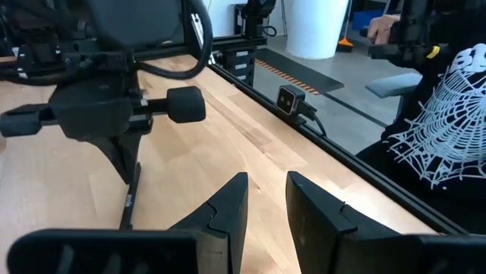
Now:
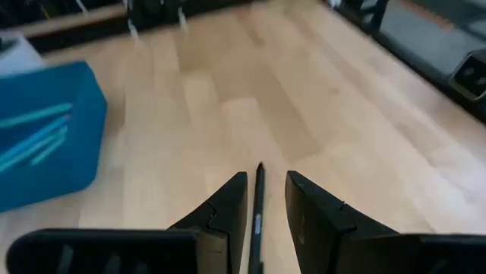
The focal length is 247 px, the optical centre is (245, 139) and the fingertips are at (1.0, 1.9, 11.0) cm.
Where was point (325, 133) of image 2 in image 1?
[193, 141]
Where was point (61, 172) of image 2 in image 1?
out of view
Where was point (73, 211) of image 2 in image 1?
out of view
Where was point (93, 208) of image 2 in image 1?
out of view
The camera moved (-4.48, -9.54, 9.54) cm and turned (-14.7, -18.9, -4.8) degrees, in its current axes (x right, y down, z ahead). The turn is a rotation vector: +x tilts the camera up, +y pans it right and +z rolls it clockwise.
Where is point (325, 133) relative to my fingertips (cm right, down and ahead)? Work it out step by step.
Match in image 1: (193, 141)
Lens distortion: small
Without the rotation = (193, 141) rotated by (14.7, 18.9, 4.8) degrees = (278, 75)
Disparity in y = 75 - 133 = -58 px
Pixels from centre = 75 - 139 = -64 px
Depth = (focal length × move down - pixels from centre × move ahead) / disparity = (247 × (-9.54) - (-64) × 9.54) / (-58) = (-2356.38 - (-610.56)) / (-58) = -1745.82 / (-58) = 30.1 cm
Right of the camera = (x - centre x) × depth / focal length = (325 - 245) × 30.1 / 247 = 9.7 cm
Down from the camera = (y - centre y) × depth / focal length = (133 - 139) × 30.1 / 247 = -0.7 cm
Offset = (right, down, depth) - fingertips = (9.7, -0.7, 30.1) - (1.0, 1.9, 11.0) = (8.7, -2.6, 19.1) cm
If I closed now, would that point be between the fingertips? no
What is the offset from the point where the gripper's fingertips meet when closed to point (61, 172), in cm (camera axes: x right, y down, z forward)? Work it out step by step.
Match in image 1: out of view, so can't triangulate
Estimated depth ≈ 25.5 cm
Right of the camera ≈ -19.3 cm
Down from the camera ≈ 3.4 cm
Offset = (right, down, depth) - fingertips = (-19.3, 3.4, 25.5) - (1.0, 1.9, 11.0) = (-20.3, 1.5, 14.5) cm
If I closed now, would that point be between the fingertips? no
